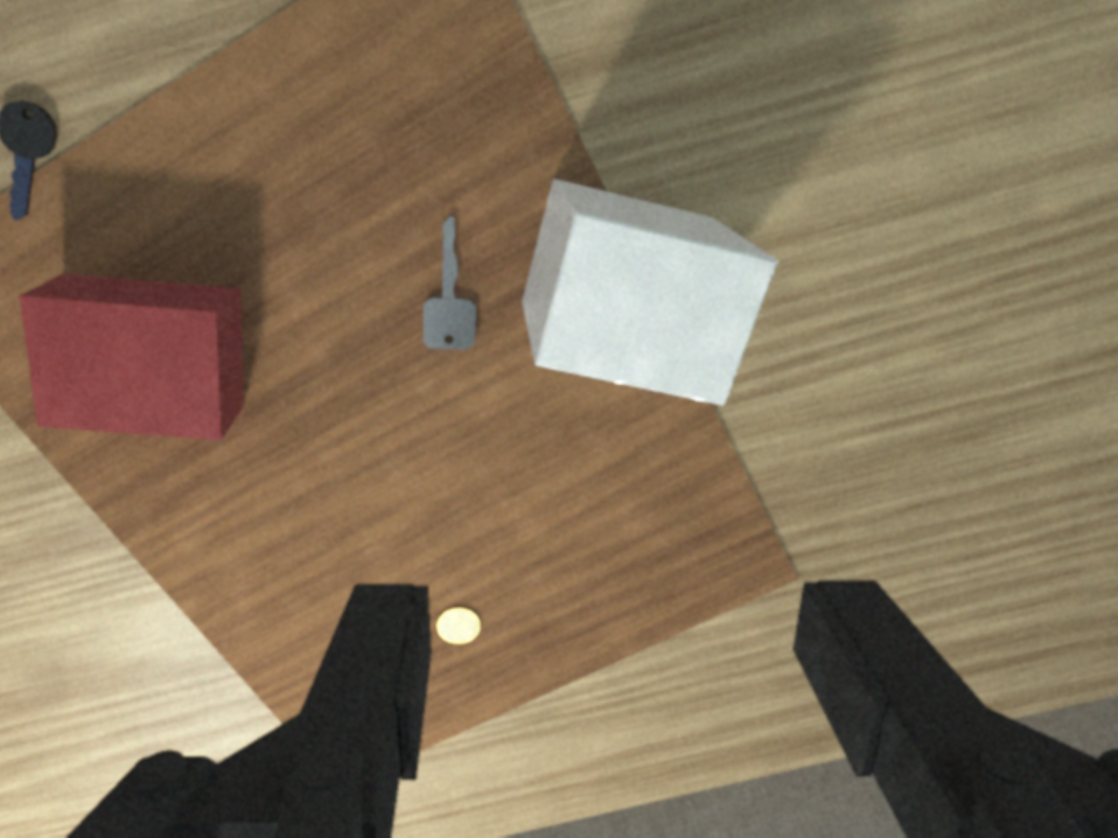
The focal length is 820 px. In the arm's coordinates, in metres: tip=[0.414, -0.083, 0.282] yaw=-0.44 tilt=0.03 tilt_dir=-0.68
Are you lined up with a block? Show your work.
Block: pixel (642, 293)
Where the gripper would land: (520, 245)
Offset right in the image ~ 0.035 m
Offset up in the image ~ 0.000 m
Image right, in the arm's axes = (cos(yaw), sin(yaw)) = (cos(-0.44), sin(-0.44)) = (0.905, -0.426)
Image up, in the arm's axes = (-sin(yaw), cos(yaw)) = (0.426, 0.905)
Move = offset right * image right + offset up * image up = 0.035 * (0.905, -0.426) + 0.000 * (0.426, 0.905) = (0.032, -0.015) m
New position = tip + move = (0.414, -0.083) + (0.032, -0.015) = (0.446, -0.098) m
Distance to move = sqrt(0.032**2 + (-0.015)**2) = 0.035 m
Lined up (within 0.02 m)? 0.035 >= 0.02, so no
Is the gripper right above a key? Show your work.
Key: pixel (448, 307)
Where the gripper would land: (520, 245)
Offset right in the image ~ -0.031 m
Offset up in the image ~ -0.024 m
Image right, in the arm's axes = (cos(yaw), sin(yaw)) = (cos(-0.44), sin(-0.44)) = (0.905, -0.426)
Image up, in the arm's axes = (-sin(yaw), cos(yaw)) = (0.426, 0.905)
Move = offset right * image right + offset up * image up = -0.031 * (0.905, -0.426) + (-0.024) * (0.426, 0.905) = (-0.038, -0.009) m
New position = tip + move = (0.414, -0.083) + (-0.038, -0.009) = (0.376, -0.092) m
Distance to move = sqrt((-0.038)**2 + (-0.009)**2) = 0.039 m
Lined up (within 0.02 m)? 0.039 >= 0.02, so no
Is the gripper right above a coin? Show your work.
Coin: pixel (459, 625)
Where the gripper would land: (520, 245)
Offset right in the image ~ -0.031 m
Offset up in the image ~ -0.189 m
Image right, in the arm's axes = (cos(yaw), sin(yaw)) = (cos(-0.44), sin(-0.44)) = (0.905, -0.426)
Image up, in the arm's axes = (-sin(yaw), cos(yaw)) = (0.426, 0.905)
Move = offset right * image right + offset up * image up = -0.031 * (0.905, -0.426) + (-0.189) * (0.426, 0.905) = (-0.109, -0.158) m
New position = tip + move = (0.414, -0.083) + (-0.109, -0.158) = (0.305, -0.241) m
Distance to move = sqrt((-0.109)**2 + (-0.158)**2) = 0.192 m
Lined up (within 0.02 m)? 0.192 >= 0.02, so no
